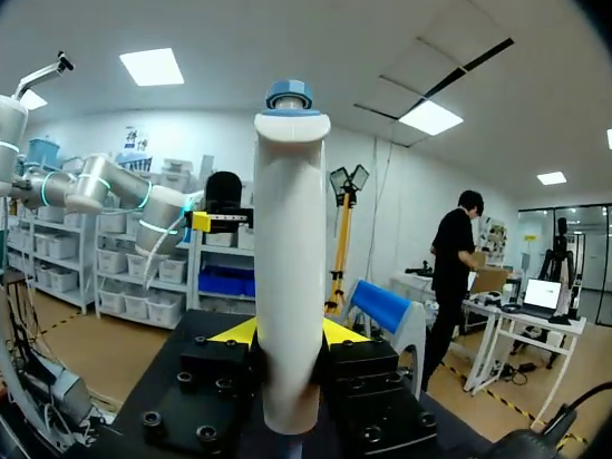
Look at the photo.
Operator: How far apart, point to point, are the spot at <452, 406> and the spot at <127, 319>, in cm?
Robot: 317.6
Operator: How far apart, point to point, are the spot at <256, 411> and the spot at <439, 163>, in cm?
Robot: 402.7
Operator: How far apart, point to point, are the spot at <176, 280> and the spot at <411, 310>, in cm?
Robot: 220.1
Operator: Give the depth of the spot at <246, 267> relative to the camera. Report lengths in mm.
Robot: 2607
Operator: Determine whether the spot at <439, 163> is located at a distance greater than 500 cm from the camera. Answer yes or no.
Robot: No.
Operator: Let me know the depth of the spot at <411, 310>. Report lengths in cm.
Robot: 36.5
